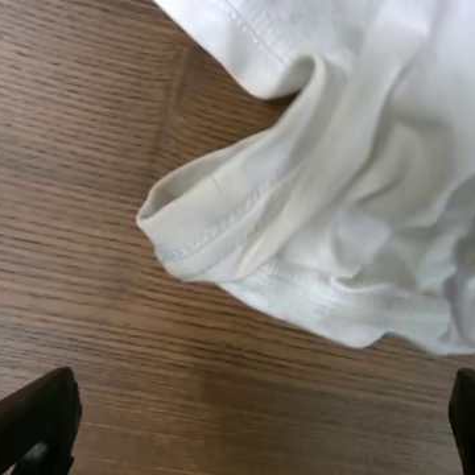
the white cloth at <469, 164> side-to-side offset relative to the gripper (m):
0.066 to the right
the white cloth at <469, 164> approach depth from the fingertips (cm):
6.4
